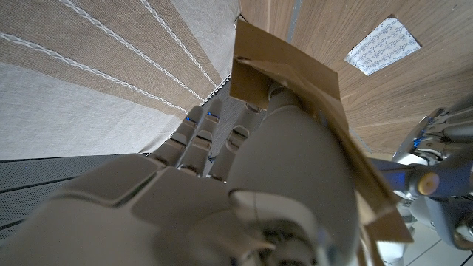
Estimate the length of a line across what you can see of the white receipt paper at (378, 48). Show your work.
Physical size ≈ 6.3 cm
Endpoints: (368, 36), (391, 63)
Apparent size = √((391 − 368)² + (63 − 36)²) = 35 px
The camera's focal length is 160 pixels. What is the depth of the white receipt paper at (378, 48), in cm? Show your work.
Depth = focal length × physical size ÷ apparent size = 160 × 6.3 ÷ 35 = 28.8 cm
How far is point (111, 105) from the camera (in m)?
0.55
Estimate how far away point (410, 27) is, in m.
0.24
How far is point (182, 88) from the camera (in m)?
0.76
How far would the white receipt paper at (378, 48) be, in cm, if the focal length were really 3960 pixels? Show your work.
Depth = focal length × physical size ÷ apparent size = 3960 × 6.3 ÷ 35 = 712.8 cm
